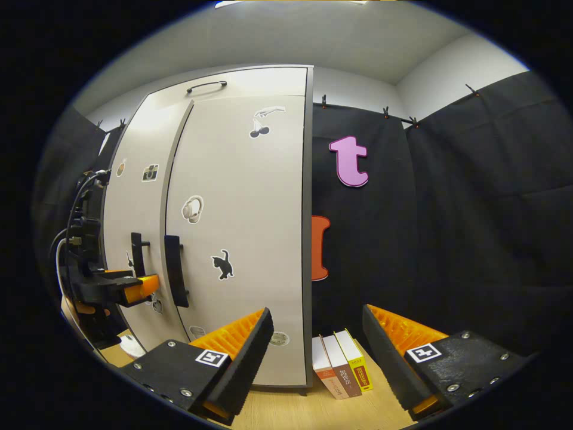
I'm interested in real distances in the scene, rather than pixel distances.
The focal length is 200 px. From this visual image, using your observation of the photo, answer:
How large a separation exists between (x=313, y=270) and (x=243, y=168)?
0.529 meters

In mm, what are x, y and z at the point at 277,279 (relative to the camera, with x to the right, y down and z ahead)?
(-17, 122, 305)

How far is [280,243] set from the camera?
310 millimetres

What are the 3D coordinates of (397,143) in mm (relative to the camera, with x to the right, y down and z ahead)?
(555, -428, 794)

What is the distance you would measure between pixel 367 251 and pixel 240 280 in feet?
1.939

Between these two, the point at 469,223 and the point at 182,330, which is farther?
the point at 469,223

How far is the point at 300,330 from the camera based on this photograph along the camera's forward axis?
0.301 m

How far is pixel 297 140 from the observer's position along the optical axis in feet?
1.069

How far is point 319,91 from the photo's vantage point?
44.11 inches

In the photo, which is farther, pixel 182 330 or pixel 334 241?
pixel 334 241

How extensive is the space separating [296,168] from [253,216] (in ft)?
0.390

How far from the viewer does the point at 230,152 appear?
12.41 inches

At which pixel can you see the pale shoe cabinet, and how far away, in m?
(252, 196), 0.311 m

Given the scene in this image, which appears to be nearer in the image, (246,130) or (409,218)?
(246,130)

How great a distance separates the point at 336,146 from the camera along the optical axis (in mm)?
769

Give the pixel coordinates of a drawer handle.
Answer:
(223,83)

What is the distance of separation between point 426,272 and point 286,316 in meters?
0.767

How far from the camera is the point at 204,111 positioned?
32.4 cm

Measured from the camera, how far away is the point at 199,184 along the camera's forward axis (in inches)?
12.05

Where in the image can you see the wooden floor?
(299,411)
